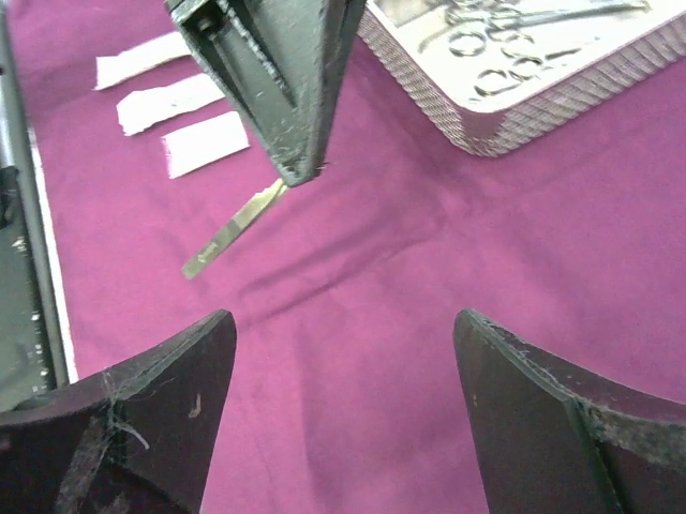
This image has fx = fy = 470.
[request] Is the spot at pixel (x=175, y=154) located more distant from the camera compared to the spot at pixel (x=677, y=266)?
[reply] yes
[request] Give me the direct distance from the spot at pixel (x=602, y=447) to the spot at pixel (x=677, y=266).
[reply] roughly 11.2 in
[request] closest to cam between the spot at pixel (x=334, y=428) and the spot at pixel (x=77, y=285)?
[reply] the spot at pixel (x=334, y=428)
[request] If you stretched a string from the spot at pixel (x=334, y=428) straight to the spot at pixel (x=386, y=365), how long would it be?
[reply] roughly 2.0 in
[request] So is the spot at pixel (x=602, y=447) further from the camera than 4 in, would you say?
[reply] no
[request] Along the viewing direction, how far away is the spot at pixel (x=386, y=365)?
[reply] roughly 11.7 in
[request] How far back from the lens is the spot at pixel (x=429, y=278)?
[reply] roughly 12.4 in
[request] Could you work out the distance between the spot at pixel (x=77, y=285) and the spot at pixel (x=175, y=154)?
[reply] roughly 5.3 in
